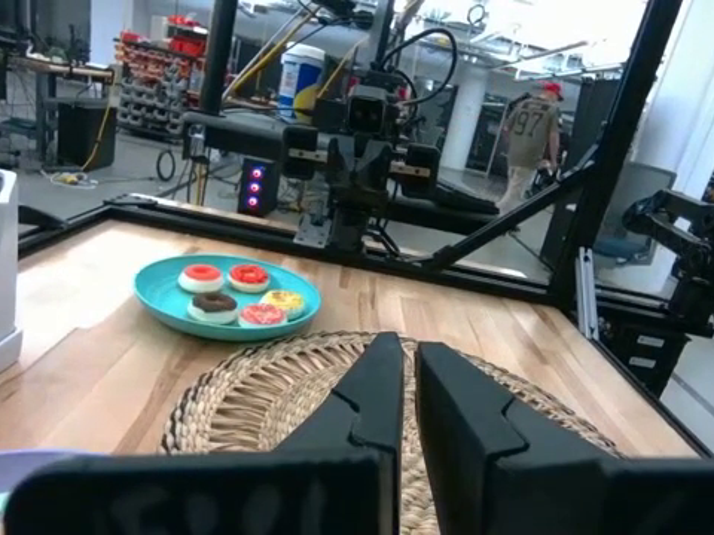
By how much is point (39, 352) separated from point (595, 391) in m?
0.460

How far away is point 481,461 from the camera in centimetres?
6.1

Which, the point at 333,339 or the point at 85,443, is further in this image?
the point at 333,339

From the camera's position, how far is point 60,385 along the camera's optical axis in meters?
0.311

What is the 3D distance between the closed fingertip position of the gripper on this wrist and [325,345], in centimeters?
30.8

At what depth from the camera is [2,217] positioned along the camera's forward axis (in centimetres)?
29.0

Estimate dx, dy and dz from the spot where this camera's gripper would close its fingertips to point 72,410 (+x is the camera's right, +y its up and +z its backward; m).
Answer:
(-0.185, -0.067, -0.184)

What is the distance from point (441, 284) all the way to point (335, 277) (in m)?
0.153

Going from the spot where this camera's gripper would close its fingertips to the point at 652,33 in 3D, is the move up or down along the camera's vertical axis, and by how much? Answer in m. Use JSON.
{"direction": "up", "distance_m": 0.330}

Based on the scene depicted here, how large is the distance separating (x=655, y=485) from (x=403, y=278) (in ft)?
1.877

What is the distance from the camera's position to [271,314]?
0.424 m

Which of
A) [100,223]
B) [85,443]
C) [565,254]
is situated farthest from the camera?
[565,254]

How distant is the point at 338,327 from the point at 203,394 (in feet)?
0.536

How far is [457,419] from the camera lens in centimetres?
7.0

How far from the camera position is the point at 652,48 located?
629mm

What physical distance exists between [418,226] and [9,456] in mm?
637

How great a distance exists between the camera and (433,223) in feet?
2.444

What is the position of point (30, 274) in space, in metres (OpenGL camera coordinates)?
(-0.285, -0.006, -0.424)

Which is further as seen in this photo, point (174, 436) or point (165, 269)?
point (165, 269)

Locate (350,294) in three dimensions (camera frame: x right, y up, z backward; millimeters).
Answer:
(-7, -30, -529)

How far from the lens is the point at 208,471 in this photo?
35mm

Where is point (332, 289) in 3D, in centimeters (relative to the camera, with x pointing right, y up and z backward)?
(-2.7, -2.4, -53.3)

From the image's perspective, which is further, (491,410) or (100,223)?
(100,223)

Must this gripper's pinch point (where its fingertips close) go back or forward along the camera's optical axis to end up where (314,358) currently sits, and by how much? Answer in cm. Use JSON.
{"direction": "forward", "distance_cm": 28.1}

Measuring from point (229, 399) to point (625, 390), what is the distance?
14.55 inches

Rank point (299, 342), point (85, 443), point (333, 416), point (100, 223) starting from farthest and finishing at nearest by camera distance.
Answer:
1. point (100, 223)
2. point (299, 342)
3. point (85, 443)
4. point (333, 416)

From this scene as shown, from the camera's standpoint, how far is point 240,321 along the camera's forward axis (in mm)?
411
